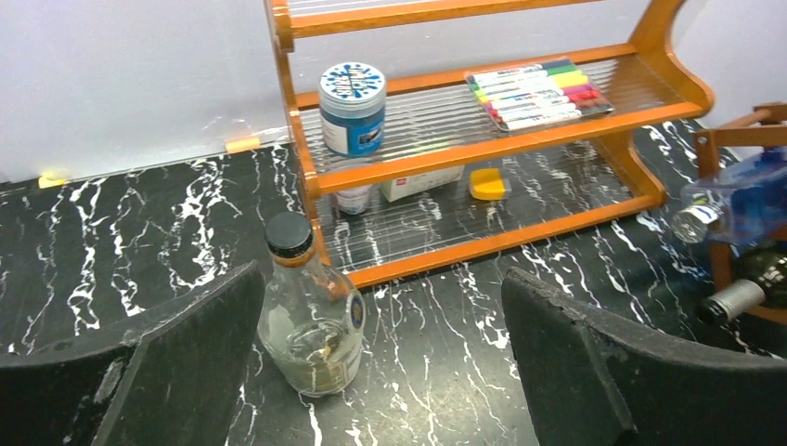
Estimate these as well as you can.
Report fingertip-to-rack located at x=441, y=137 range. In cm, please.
31 centimetres, roughly.
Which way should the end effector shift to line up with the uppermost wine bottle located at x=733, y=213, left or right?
My answer: right.
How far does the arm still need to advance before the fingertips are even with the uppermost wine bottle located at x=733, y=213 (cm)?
The uppermost wine bottle located at x=733, y=213 is 18 centimetres ahead.
